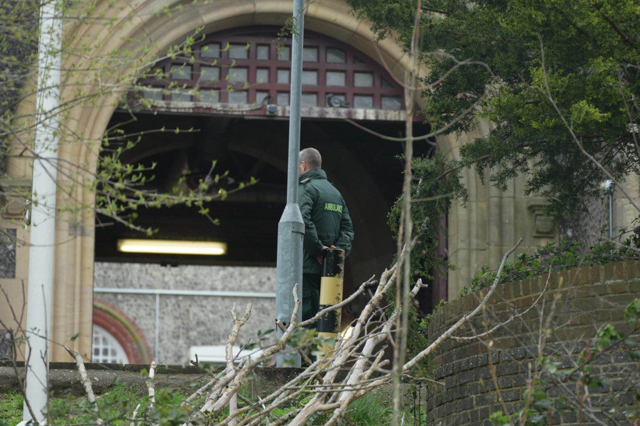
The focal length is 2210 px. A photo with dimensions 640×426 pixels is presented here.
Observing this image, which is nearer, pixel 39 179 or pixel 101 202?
pixel 101 202

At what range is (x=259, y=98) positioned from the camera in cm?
2658

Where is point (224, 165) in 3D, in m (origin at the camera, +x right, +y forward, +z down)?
(-1.60, 37.22, -0.80)

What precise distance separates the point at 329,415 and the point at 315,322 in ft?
15.5

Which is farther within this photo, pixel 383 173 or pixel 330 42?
pixel 383 173

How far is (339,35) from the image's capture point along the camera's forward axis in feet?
87.4

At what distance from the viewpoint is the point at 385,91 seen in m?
27.0

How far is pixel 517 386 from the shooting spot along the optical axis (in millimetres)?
13266

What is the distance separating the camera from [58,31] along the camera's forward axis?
19906mm

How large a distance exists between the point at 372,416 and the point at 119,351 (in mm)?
62042

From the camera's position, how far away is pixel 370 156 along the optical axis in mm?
34594

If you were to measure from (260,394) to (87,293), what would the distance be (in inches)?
363

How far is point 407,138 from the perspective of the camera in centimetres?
838

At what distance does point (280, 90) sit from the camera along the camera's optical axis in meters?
26.5

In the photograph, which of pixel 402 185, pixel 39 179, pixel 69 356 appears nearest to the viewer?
pixel 39 179

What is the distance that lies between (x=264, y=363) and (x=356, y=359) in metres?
2.04

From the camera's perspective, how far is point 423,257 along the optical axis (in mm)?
17578

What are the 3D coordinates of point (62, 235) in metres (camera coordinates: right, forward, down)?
(-2.81, 24.14, 0.24)

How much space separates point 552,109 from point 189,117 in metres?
18.1

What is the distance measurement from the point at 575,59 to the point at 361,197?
20.5 meters

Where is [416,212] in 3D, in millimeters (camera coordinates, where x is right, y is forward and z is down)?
(747, 17125, -2)

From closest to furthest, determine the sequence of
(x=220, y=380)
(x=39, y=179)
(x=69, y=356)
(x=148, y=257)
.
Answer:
(x=220, y=380) → (x=39, y=179) → (x=69, y=356) → (x=148, y=257)

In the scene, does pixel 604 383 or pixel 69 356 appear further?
pixel 69 356
